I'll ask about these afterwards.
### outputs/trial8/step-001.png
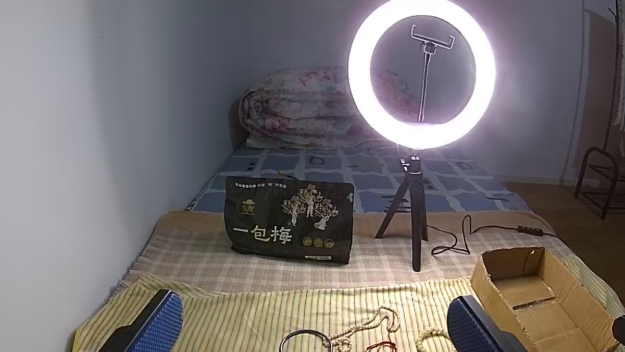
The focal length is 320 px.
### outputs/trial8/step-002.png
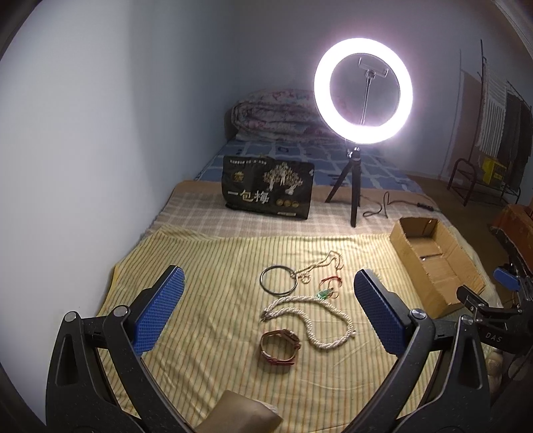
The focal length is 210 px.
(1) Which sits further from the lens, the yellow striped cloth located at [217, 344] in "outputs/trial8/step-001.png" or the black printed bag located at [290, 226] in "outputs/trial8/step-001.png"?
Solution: black printed bag
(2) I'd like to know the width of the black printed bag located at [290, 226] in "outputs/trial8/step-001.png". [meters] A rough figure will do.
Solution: 0.14
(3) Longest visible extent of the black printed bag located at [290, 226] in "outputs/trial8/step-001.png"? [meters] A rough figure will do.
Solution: 0.24
